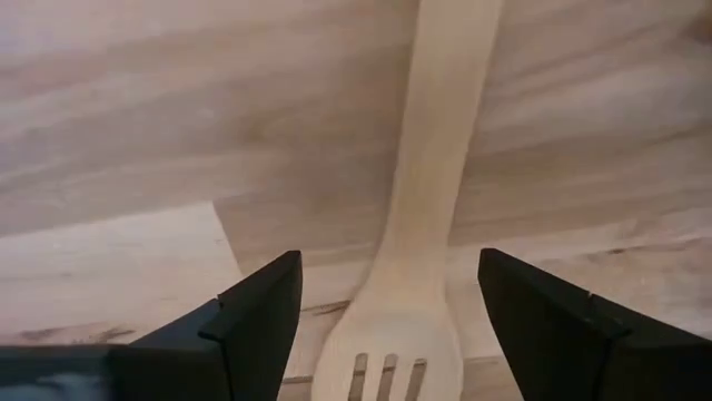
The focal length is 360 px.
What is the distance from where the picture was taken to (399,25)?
0.321 feet

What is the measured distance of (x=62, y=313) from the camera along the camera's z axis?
0.504 feet

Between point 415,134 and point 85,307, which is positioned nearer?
point 415,134

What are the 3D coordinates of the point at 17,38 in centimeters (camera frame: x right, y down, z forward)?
(-10.2, -4.8, 10.7)

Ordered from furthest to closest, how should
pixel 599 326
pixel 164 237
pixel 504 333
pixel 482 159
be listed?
pixel 164 237 > pixel 482 159 > pixel 504 333 > pixel 599 326

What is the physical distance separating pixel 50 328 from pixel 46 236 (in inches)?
1.96

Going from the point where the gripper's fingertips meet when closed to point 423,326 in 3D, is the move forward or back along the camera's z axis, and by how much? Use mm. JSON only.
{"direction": "forward", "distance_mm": 33}

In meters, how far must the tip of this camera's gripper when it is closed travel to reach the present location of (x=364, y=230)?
0.020

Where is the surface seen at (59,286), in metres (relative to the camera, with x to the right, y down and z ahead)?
(-0.124, 0.035, 0.147)

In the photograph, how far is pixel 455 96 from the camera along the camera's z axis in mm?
105

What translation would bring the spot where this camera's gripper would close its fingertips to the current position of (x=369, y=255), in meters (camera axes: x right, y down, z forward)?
(-0.007, 0.001, 0.020)

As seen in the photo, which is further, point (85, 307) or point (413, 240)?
point (85, 307)

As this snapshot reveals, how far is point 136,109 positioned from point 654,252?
0.582 feet

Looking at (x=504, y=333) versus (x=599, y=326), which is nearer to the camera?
(x=599, y=326)

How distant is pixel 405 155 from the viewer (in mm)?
113

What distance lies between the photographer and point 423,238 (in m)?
0.125

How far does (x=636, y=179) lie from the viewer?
0.111m

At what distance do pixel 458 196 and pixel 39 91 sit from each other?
0.452 ft

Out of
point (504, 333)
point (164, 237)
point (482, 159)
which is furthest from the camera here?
point (164, 237)

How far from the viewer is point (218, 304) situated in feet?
0.235

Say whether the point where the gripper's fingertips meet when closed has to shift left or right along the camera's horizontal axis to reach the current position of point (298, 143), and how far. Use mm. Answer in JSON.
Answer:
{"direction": "left", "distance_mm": 30}

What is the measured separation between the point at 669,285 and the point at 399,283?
95 mm

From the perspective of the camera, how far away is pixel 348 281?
13.6cm

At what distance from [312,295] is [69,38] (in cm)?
11.3

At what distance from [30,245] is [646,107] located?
0.218 metres

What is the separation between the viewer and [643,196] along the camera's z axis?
113 millimetres

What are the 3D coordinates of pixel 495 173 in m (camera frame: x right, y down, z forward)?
(0.042, -0.009, 0.113)
